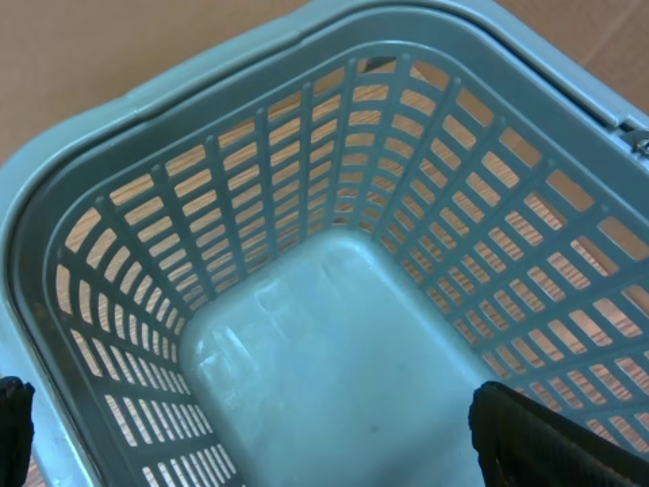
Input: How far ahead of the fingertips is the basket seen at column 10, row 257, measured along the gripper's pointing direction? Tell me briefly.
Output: About 9 cm.
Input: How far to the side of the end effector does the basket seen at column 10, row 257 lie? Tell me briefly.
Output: 11 cm left, roughly.
